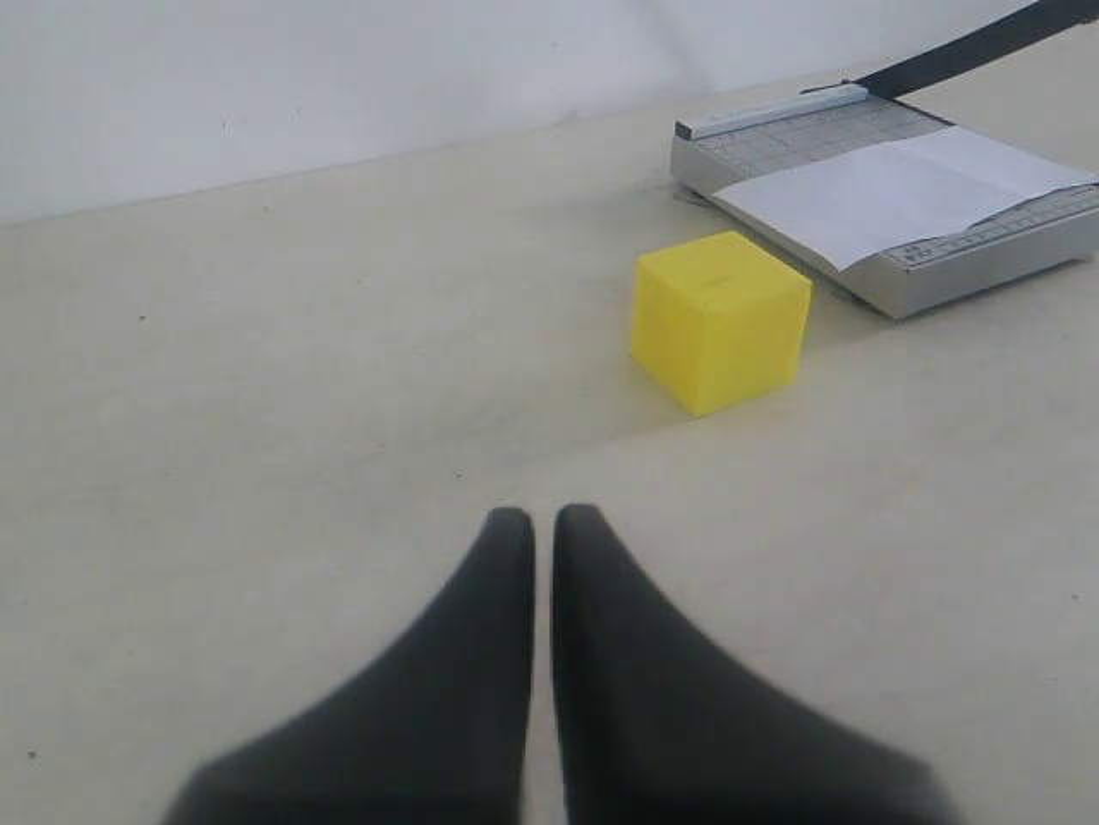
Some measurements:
How far back from the lens is the white paper near (856, 205)? roughly 49.8 centimeters
Measure the width of the yellow cube near (718, 308) from the image. roughly 9.1 centimeters
